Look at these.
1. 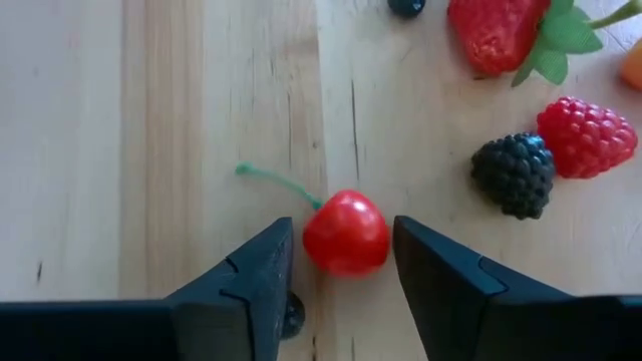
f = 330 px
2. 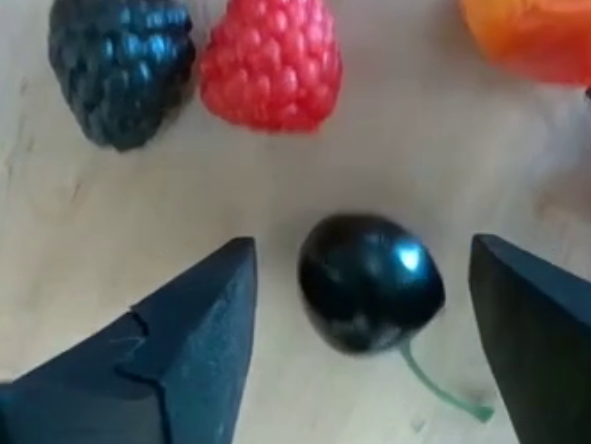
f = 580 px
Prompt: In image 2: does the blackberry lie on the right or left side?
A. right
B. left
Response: B

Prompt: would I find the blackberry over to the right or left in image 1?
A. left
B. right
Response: B

